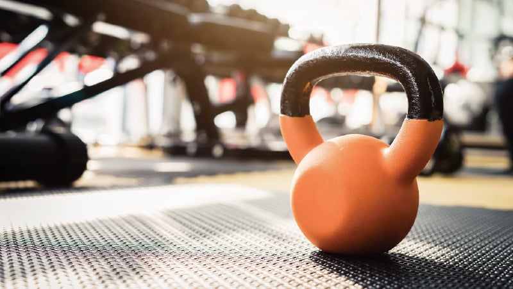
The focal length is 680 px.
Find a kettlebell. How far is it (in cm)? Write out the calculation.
Location: (358, 165)
Opposite edges: (347, 254), (372, 44)
Apparent span = √((372 - 347)² + (254 - 44)²) = 211 px
True span ≈ 20.6 cm
Distance = focal length × true span / apparent span = 680 × 20.6 / 211 = 66.4 cm
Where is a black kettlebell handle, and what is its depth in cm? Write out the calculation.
Location: (365, 65)
Opposite edges: (286, 74), (439, 82)
Apparent span = √((439 - 286)² + (82 - 74)²) = 153 px
True span ≈ 14.9 cm
Distance = focal length × true span / apparent span = 680 × 14.9 / 153 = 66.2 cm
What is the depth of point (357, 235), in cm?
66.1
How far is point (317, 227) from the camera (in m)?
0.676
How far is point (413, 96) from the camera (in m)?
0.650
